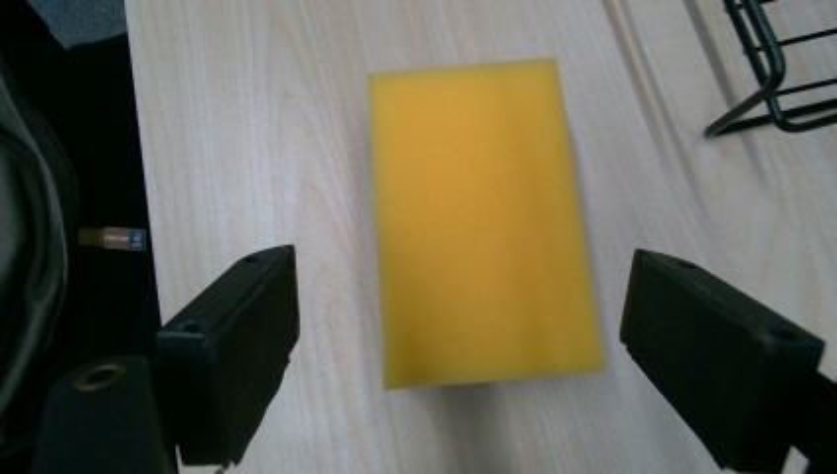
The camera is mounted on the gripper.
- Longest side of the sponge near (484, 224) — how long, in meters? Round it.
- Roughly 0.11 m
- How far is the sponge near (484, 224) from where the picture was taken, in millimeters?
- Roughly 142 mm
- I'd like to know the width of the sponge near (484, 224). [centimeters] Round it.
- Roughly 7 cm
